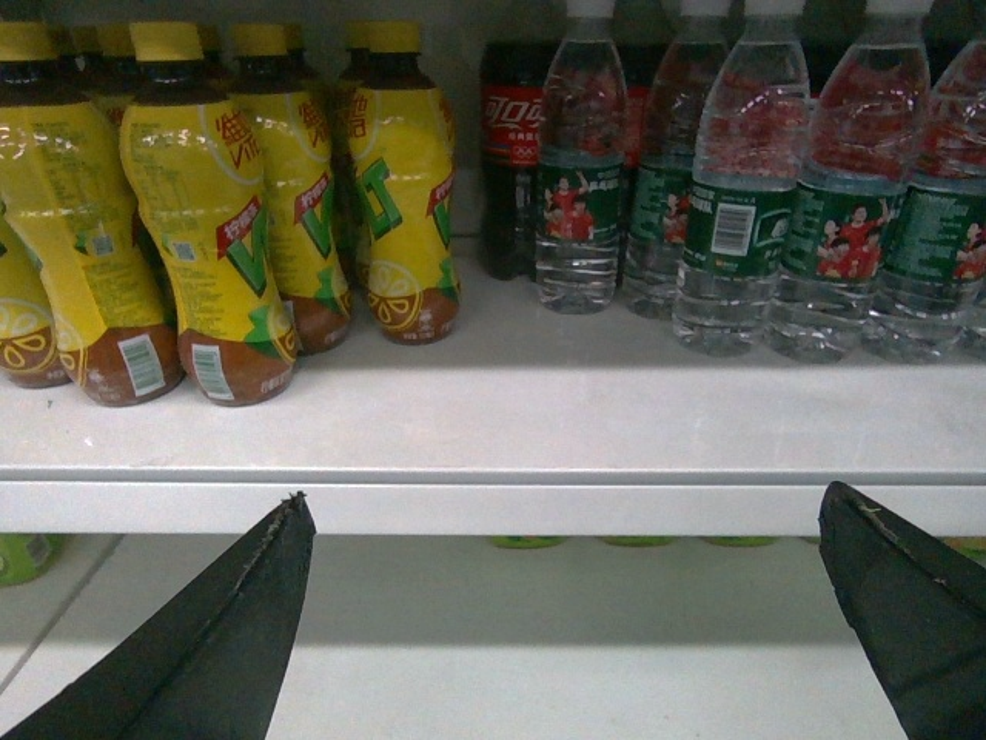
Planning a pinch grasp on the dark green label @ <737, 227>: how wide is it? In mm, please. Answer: 60 millimetres
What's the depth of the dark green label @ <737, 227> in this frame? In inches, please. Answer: 15.1 inches
